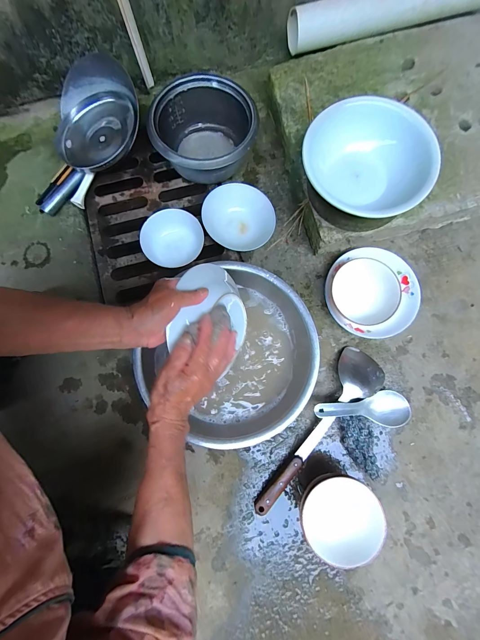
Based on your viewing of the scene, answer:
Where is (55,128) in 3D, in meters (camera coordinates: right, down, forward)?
(-0.442, -0.458, 0.659)

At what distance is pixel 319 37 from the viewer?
61.5cm

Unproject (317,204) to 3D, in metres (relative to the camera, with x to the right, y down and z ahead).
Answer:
(0.152, -0.228, 0.543)

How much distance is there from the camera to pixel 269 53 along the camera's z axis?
675mm

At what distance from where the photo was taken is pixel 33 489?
26.0 cm

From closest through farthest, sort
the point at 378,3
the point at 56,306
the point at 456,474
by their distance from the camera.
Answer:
the point at 56,306 < the point at 456,474 < the point at 378,3

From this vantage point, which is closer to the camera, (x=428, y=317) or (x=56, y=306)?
(x=56, y=306)

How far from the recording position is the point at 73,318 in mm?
314

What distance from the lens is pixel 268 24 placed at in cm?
62.1

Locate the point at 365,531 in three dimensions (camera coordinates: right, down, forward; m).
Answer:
(0.196, 0.332, 0.433)

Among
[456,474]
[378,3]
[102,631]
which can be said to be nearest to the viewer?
[102,631]

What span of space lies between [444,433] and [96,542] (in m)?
0.65

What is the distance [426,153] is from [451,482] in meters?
0.59

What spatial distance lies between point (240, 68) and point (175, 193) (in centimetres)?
37.6

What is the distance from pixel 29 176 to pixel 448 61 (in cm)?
98.3

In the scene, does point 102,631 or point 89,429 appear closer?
point 102,631

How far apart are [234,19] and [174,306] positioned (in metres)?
0.68

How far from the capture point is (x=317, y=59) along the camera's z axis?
0.63 meters

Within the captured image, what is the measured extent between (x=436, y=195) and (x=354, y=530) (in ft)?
2.06

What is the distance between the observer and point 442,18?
0.63 m

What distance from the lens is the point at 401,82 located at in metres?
0.60

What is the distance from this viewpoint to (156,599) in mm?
246

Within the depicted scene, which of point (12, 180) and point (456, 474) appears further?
point (12, 180)
